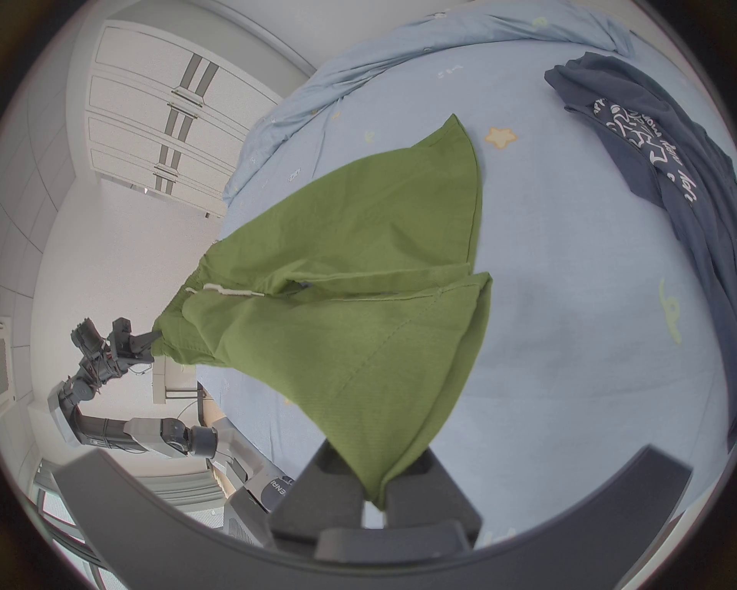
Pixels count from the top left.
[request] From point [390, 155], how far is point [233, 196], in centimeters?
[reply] 108.7 cm.
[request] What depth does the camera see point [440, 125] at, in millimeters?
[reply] 207 mm.
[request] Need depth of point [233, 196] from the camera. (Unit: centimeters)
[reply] 88.2 cm.
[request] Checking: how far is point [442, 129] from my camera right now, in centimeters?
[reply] 18.5 cm.
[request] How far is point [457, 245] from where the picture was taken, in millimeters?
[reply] 161 mm.
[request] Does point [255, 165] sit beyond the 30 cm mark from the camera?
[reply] Yes.
